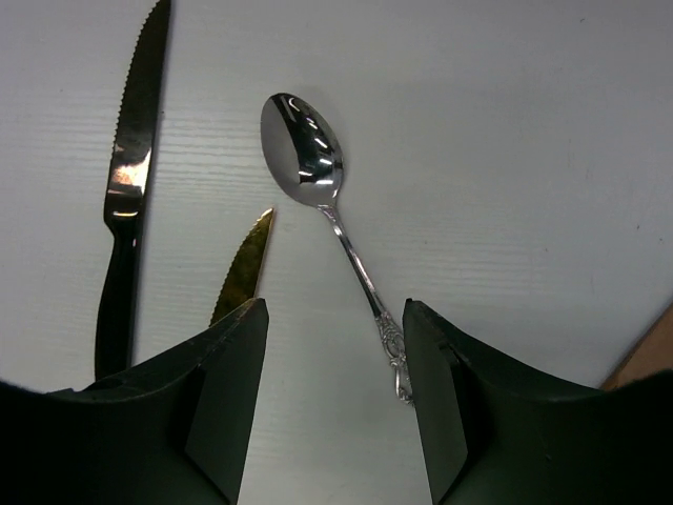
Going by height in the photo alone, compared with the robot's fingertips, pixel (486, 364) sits lower.
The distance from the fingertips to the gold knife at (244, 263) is 69 millimeters.
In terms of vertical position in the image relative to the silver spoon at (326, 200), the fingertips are further down.
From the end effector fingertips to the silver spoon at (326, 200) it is 67 millimeters.
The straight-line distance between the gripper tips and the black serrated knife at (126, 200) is 122 millimeters.
